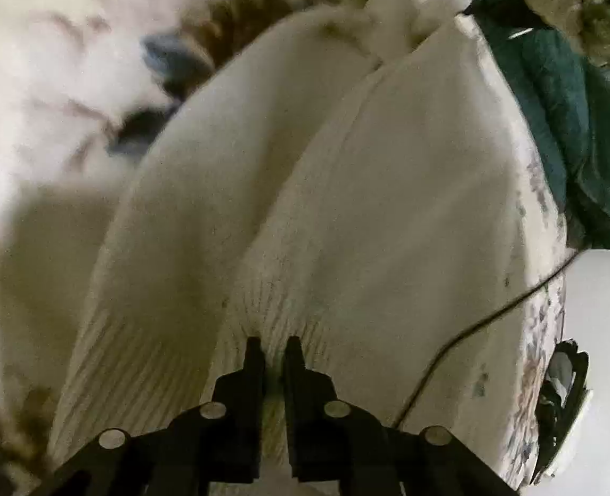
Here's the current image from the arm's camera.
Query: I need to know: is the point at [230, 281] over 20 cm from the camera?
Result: No.
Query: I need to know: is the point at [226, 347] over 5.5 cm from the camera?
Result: Yes.
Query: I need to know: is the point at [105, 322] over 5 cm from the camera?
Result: Yes.
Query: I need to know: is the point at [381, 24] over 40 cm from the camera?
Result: No.
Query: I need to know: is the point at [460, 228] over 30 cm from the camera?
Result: No.
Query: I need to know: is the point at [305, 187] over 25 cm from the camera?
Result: No.
